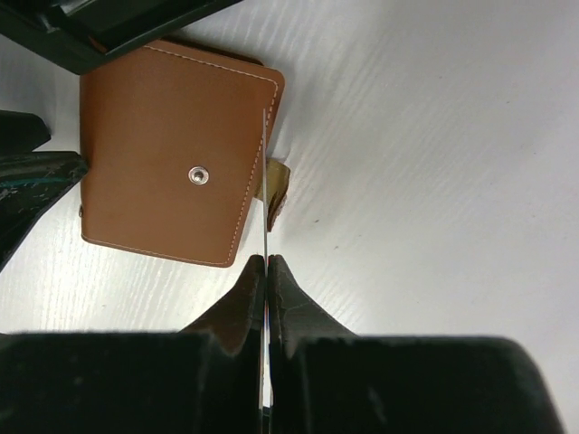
To fit around the wallet at (x=180, y=103), the fingers should spread 80 mm.
The wallet at (x=180, y=103) is at a depth of 158 mm.
